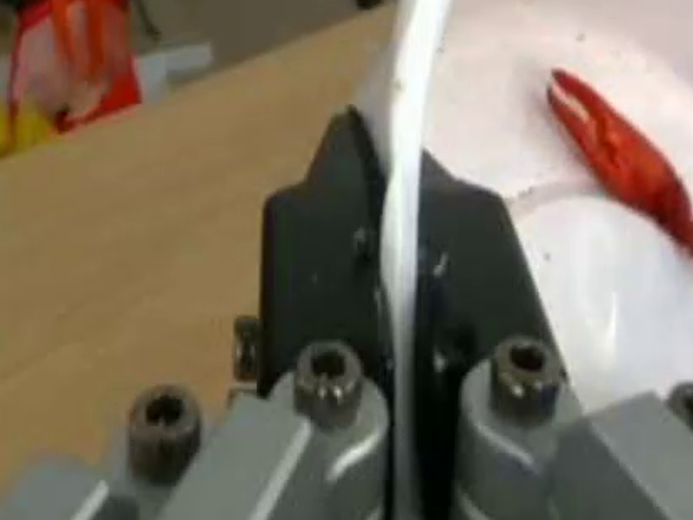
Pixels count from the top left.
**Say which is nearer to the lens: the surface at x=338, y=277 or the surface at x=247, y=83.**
The surface at x=338, y=277, by the look of it.

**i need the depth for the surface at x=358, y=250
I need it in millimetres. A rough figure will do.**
Estimated at 114 mm.

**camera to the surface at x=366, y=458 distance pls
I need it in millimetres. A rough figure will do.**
I'd say 95 mm.

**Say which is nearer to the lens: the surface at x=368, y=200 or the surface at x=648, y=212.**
Looks like the surface at x=368, y=200.

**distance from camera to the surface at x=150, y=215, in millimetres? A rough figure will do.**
588 mm, roughly.

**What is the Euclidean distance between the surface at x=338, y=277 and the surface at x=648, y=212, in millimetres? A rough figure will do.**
About 130 mm.

